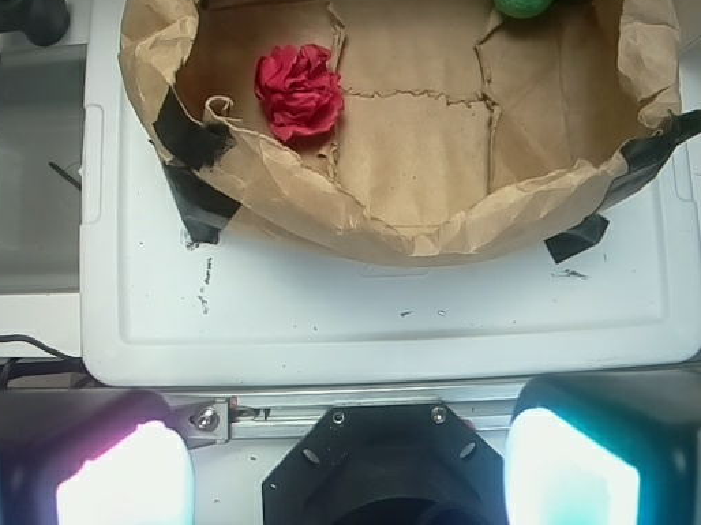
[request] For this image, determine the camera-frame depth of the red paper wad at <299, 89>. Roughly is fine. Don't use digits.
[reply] Twenty-six centimetres
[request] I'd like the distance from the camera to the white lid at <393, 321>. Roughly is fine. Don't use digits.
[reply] Twenty-nine centimetres
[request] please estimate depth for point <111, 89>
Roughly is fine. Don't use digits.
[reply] Thirty centimetres
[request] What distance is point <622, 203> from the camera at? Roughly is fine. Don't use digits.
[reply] Thirty centimetres
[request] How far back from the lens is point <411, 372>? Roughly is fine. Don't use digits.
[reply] Twenty-nine centimetres
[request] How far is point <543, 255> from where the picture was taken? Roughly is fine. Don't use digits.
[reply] Thirty centimetres
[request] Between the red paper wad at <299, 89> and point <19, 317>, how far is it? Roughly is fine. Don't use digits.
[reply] Twenty-five centimetres
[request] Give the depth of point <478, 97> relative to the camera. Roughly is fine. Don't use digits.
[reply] Thirty centimetres
